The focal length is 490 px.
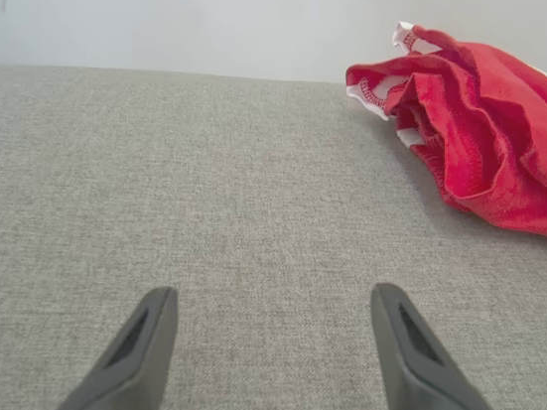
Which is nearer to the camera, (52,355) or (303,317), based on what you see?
(52,355)

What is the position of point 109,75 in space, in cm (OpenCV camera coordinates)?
(-10.9, -8.5, 33.5)

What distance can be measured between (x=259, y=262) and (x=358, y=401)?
0.205 feet

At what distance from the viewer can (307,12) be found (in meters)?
0.496

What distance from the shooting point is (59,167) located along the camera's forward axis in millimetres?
215

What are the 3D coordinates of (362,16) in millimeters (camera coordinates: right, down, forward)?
(89, -188, 502)

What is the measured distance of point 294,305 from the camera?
16.2 centimetres

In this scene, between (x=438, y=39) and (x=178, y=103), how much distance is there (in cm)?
14.7

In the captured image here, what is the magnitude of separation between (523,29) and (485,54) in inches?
13.56

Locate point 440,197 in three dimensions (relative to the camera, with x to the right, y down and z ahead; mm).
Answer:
(79, -3, 229)

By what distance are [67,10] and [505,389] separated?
49.4cm

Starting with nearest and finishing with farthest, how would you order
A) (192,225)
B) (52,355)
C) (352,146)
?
(52,355) < (192,225) < (352,146)

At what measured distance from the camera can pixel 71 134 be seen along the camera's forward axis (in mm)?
241

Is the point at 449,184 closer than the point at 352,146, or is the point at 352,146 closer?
the point at 449,184

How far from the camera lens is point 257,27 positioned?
1.646ft

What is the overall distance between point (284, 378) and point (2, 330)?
8.5 centimetres

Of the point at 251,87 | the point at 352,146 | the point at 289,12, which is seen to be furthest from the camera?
the point at 289,12

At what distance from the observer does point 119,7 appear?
1.586ft

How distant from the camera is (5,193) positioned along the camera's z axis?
0.196 m

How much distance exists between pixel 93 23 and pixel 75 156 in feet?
1.043

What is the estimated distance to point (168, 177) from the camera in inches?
8.53

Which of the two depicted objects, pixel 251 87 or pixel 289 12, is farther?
pixel 289 12

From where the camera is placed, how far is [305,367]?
14.3cm
